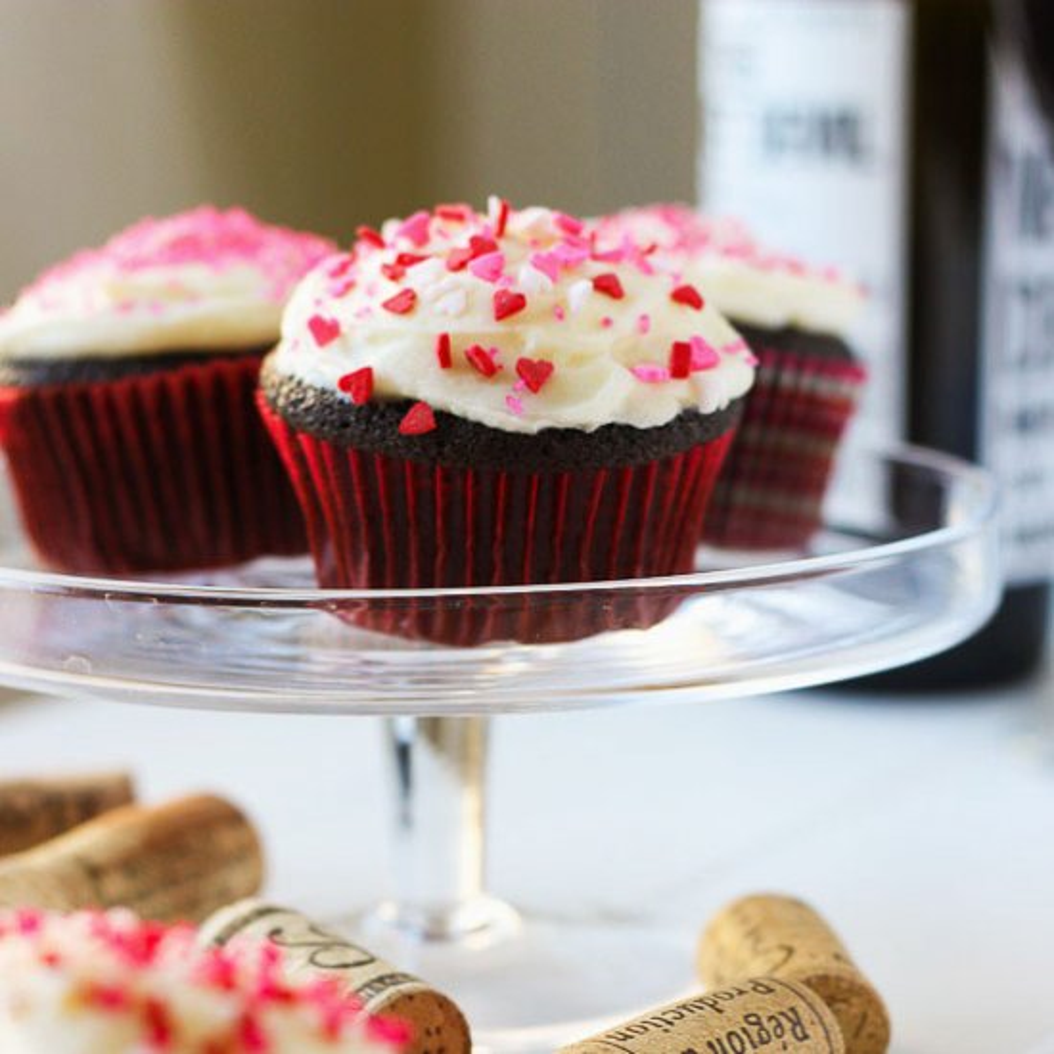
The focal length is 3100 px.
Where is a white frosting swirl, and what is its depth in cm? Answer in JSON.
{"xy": [545, 324], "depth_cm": 44.9}
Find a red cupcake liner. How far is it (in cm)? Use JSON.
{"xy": [495, 539], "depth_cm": 45.8}
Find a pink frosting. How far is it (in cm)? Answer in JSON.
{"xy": [200, 248], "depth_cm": 52.6}
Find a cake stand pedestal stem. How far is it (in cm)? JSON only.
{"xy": [441, 830], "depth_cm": 50.1}
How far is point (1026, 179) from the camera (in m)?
0.642
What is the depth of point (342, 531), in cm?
46.7
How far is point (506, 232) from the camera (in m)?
0.469
